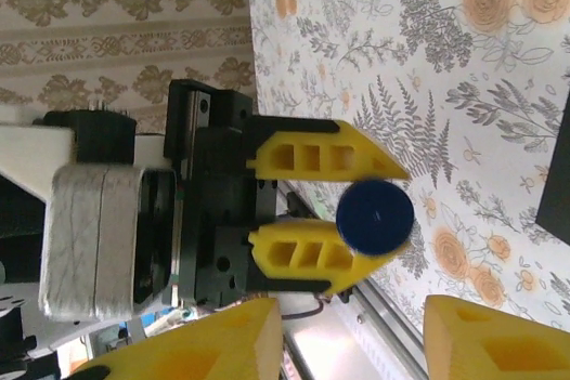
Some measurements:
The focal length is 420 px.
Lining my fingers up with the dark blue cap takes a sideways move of 8 mm to the right.
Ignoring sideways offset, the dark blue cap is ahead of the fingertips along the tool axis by 43 mm.
